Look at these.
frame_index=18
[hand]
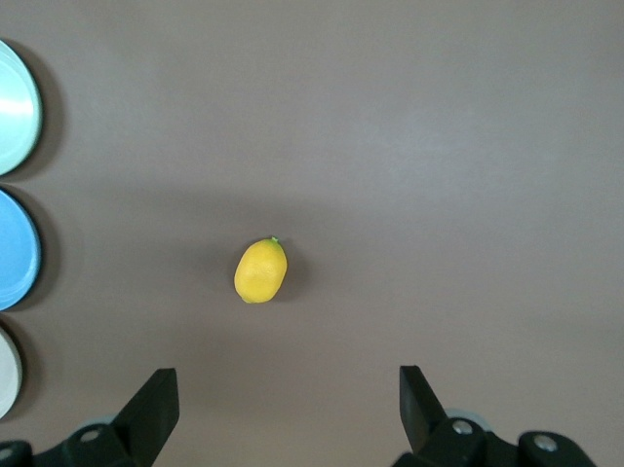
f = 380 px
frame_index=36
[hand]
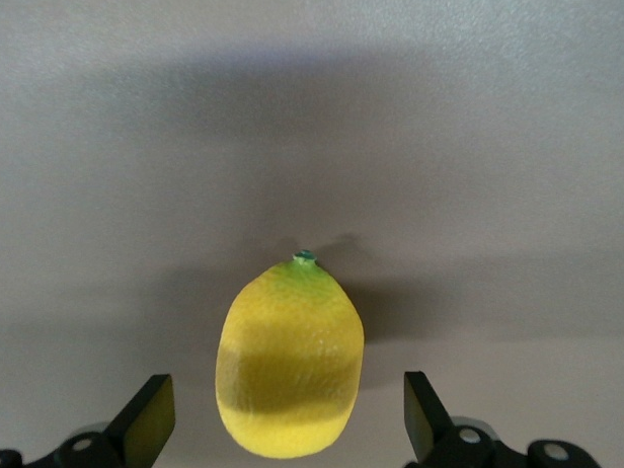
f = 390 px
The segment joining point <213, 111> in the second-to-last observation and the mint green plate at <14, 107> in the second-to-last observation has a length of 28.4 cm.
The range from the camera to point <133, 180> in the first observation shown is 53.3 cm.
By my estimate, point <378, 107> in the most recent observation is 15.1 cm from the camera.
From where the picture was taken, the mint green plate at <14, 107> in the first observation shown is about 52.3 cm away.
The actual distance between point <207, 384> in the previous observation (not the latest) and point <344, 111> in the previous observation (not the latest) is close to 44.3 cm.
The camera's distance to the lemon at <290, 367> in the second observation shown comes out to 13.9 cm.
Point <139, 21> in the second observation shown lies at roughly 15.2 cm from the camera.
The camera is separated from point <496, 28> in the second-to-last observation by 46.0 cm.
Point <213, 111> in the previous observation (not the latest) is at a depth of 50.8 cm.
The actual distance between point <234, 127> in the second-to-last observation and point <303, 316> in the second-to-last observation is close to 27.9 cm.
